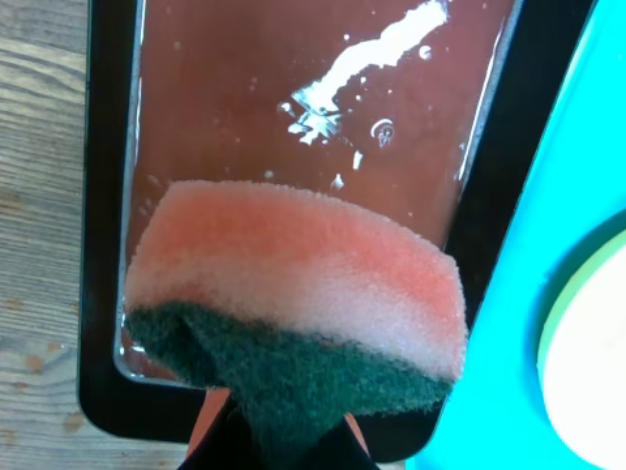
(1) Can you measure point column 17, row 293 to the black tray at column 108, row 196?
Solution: ~84 millimetres
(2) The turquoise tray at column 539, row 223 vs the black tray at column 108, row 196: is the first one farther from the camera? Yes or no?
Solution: yes
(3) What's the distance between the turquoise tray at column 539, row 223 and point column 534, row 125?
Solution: ~62 millimetres
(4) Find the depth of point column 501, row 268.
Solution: ~249 millimetres
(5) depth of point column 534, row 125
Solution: ~205 millimetres
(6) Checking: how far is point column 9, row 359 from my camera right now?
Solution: ~234 millimetres
